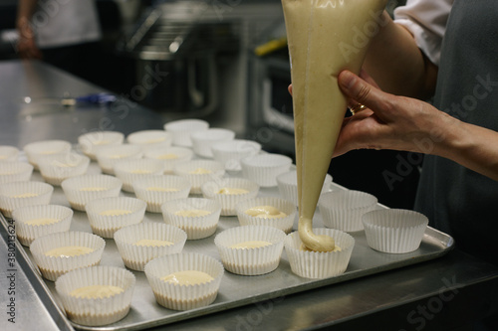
Q: Width of the white paper cupcake liner near (96, 304) please.
A: Approx. 65 millimetres.
